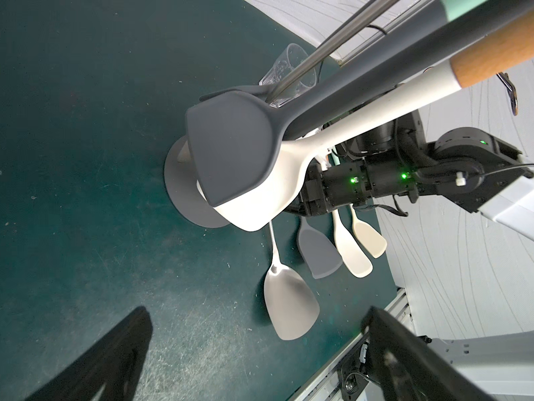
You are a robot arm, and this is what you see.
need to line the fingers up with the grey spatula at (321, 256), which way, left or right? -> Right.
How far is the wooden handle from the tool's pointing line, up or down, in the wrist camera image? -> Up by 9.7 centimeters.
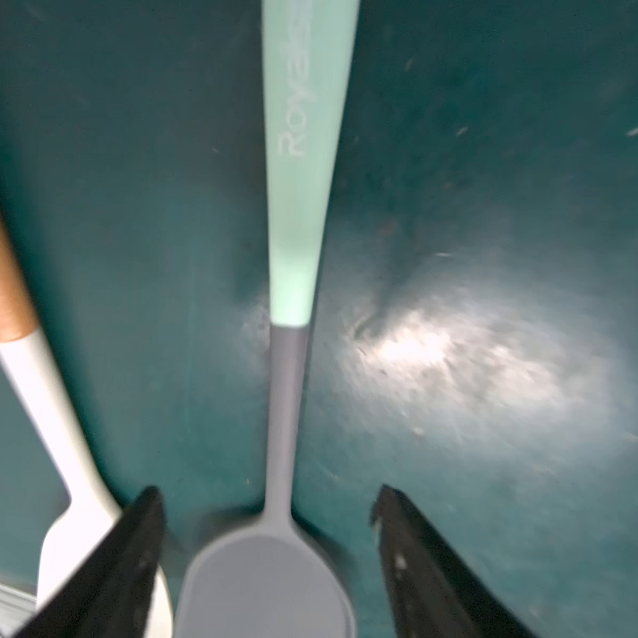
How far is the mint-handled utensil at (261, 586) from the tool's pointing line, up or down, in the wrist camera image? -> Down by 11.9 centimeters.
